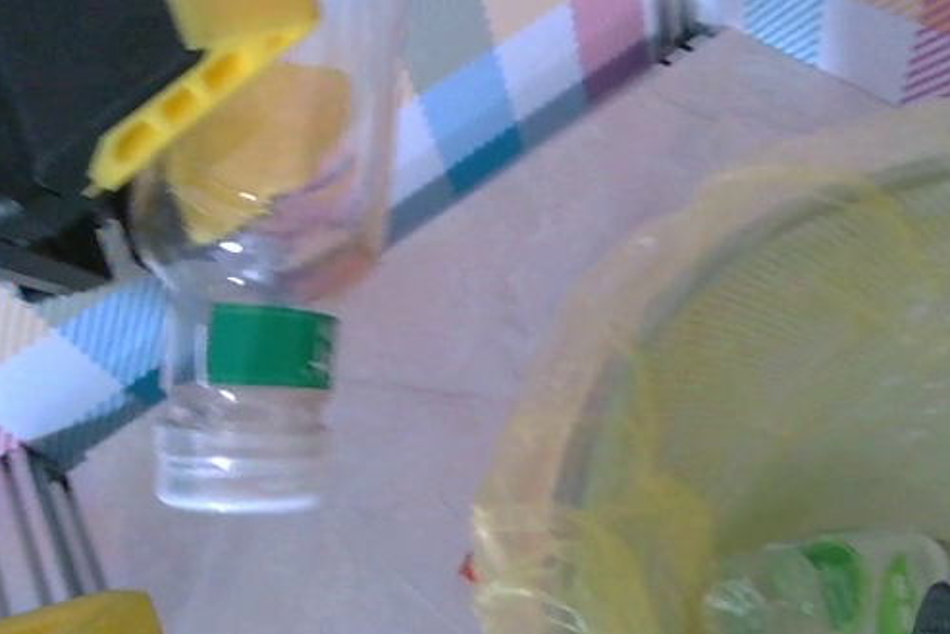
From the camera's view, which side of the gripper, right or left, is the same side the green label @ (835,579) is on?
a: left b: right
b
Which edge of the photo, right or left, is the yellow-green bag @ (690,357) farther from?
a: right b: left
b
